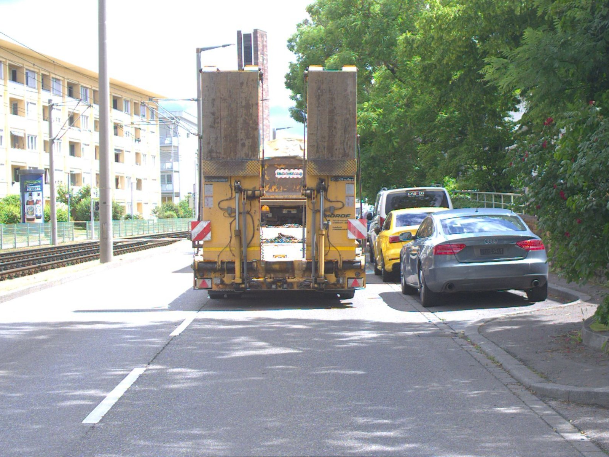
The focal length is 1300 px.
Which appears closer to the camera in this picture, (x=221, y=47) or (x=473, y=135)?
(x=473, y=135)

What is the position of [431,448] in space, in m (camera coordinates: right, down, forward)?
(0.80, 1.37, 8.22)

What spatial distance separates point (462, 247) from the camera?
18.3m

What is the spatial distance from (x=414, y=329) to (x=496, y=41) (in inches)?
873

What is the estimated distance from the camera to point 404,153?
4268 cm

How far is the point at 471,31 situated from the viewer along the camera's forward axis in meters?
32.3

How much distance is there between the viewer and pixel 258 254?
18.6 meters

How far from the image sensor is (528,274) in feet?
59.2

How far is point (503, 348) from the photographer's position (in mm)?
13337

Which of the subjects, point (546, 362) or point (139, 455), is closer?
point (139, 455)

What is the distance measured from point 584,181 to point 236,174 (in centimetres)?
823

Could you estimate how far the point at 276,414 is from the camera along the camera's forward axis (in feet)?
31.2

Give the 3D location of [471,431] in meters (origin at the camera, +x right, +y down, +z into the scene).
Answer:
(1.12, 1.36, 8.79)

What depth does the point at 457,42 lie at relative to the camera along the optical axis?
35.0 m

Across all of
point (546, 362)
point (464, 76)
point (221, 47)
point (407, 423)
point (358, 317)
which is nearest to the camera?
point (407, 423)

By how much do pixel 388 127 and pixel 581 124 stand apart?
24915 millimetres

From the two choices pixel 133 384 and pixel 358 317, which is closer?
pixel 133 384

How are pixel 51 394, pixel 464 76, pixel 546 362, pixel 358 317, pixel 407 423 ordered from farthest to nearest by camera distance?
pixel 464 76
pixel 358 317
pixel 546 362
pixel 51 394
pixel 407 423

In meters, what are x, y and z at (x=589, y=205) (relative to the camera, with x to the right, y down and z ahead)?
(2.52, -0.20, 11.56)

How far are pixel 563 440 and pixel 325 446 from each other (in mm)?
1548

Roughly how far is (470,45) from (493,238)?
15.6 m

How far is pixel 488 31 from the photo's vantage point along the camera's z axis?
32.1m

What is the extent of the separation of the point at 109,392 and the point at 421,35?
30547 mm
